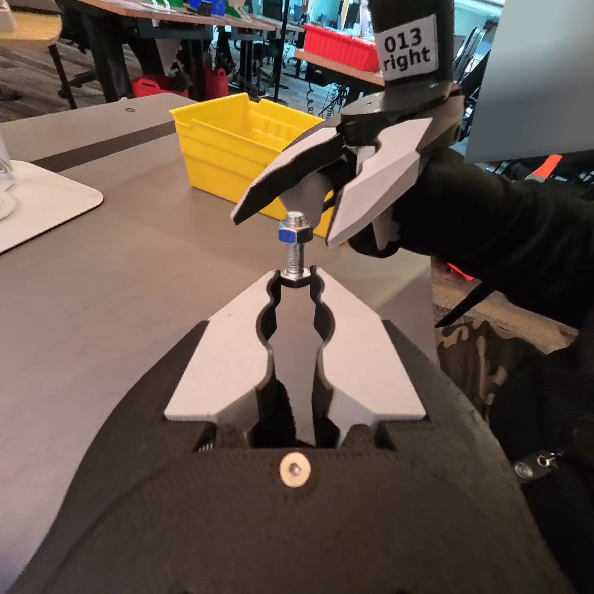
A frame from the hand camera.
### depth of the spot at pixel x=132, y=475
about 5.2 cm

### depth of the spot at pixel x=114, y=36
about 181.6 cm

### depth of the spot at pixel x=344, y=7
about 454.8 cm

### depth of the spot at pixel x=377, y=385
about 7.0 cm

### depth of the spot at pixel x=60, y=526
about 4.5 cm

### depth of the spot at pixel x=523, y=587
about 3.6 cm

